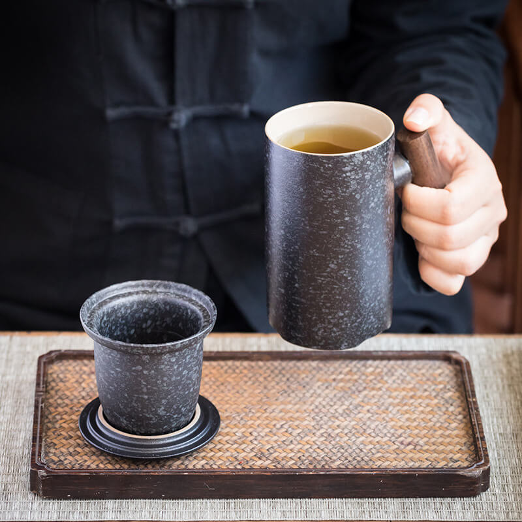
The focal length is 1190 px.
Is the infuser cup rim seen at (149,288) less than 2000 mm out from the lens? Yep.
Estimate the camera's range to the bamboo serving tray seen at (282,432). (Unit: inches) ~29.9 in.
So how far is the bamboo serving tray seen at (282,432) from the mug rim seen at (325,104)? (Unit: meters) ~0.210 m.
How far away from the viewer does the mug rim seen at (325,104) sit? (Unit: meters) ~0.752 m.
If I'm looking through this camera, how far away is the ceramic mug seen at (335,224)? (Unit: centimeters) ~70.6 cm.
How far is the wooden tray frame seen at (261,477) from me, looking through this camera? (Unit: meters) ~0.721 m.
